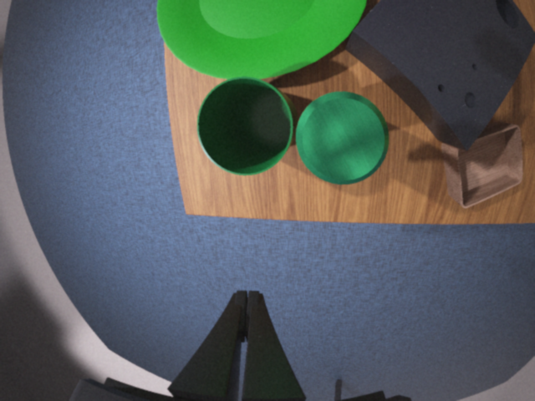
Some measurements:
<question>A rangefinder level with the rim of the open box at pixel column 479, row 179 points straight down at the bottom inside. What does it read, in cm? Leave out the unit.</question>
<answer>3.3</answer>
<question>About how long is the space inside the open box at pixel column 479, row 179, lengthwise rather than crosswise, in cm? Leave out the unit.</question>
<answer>11.2</answer>
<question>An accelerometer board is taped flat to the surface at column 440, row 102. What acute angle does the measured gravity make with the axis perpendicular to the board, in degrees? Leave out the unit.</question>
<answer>0</answer>
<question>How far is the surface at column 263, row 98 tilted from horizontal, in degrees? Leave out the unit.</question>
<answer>0</answer>
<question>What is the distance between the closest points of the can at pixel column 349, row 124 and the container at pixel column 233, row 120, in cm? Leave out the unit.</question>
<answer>0.6</answer>
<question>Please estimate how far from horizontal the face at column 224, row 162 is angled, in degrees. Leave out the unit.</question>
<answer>89</answer>
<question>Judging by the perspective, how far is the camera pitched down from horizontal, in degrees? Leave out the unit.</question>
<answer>63</answer>
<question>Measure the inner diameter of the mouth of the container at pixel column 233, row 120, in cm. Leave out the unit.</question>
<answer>7.7</answer>
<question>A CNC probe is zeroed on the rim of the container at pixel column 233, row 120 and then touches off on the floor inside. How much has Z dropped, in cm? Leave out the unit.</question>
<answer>8.0</answer>
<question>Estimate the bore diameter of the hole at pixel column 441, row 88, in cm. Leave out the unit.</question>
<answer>0.7</answer>
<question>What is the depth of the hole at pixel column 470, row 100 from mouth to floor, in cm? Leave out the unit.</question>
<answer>0.5</answer>
